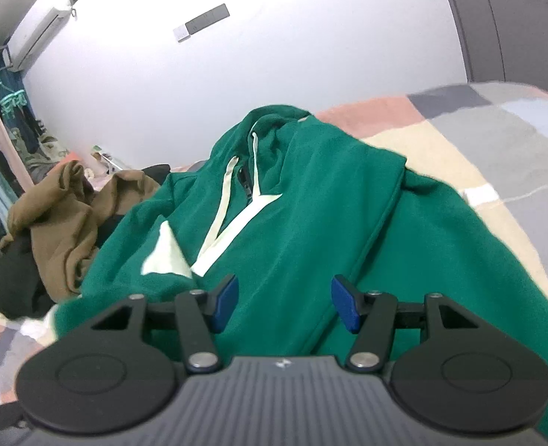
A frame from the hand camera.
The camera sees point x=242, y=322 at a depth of 21.1 centimetres.
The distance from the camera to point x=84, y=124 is 152.2 centimetres.
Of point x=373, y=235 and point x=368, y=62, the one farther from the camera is point x=368, y=62.
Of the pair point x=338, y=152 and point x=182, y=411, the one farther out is point x=338, y=152.
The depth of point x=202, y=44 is 124.1 centimetres.
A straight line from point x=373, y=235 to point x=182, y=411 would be 21.9 centimetres long.
